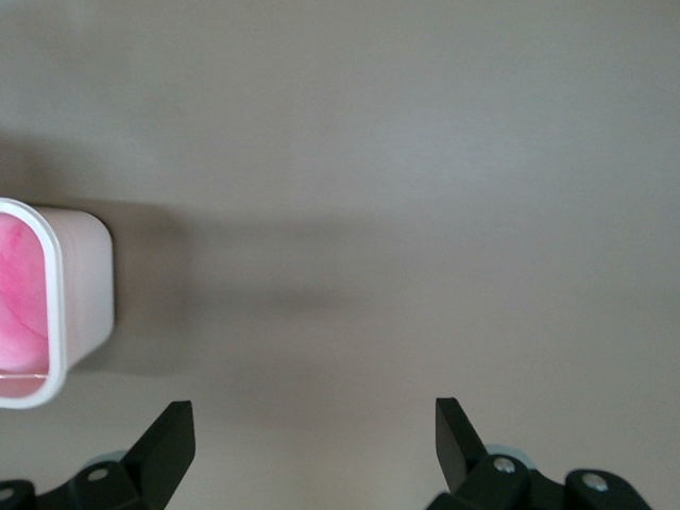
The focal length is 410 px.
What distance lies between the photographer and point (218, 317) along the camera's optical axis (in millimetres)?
579

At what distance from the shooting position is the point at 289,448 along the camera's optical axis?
60.6cm

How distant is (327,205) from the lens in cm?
53.8

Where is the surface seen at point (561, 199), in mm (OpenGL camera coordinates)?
(274, 72, -511)

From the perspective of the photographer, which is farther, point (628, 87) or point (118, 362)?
point (118, 362)

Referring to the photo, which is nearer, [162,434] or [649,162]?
[162,434]

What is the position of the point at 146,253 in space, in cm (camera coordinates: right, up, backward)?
(-27.4, 0.5, -57.1)

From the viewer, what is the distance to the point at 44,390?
0.445 metres

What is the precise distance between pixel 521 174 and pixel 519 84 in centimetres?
10.8

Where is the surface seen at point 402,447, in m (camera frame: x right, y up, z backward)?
(0.086, -0.276, -0.590)

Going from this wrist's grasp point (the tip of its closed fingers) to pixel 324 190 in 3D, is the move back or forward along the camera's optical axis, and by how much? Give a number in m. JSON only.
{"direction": "forward", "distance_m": 0.371}

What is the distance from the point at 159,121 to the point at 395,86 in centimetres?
30.9

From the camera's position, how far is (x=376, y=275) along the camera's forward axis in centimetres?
54.9

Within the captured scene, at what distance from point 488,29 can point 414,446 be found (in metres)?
0.557

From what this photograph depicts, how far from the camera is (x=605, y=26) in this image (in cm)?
47.3

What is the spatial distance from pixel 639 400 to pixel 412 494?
13.35 inches

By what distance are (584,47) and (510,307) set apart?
326 millimetres

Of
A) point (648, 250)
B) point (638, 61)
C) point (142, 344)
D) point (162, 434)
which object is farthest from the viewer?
point (142, 344)

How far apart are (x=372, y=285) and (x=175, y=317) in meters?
0.284

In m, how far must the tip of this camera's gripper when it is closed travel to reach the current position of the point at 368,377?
0.429

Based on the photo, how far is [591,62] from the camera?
0.481 m

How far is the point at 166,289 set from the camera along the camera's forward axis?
0.578 metres

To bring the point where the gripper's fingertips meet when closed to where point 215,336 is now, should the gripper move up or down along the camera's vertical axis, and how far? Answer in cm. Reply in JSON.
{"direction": "down", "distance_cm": 5.4}

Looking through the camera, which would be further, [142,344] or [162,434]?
[142,344]

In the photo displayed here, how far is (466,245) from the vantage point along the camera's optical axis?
532 millimetres

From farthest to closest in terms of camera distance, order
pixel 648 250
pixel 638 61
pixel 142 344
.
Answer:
1. pixel 142 344
2. pixel 648 250
3. pixel 638 61

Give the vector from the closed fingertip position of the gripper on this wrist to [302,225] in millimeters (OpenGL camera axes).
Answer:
(-42, 101, -382)
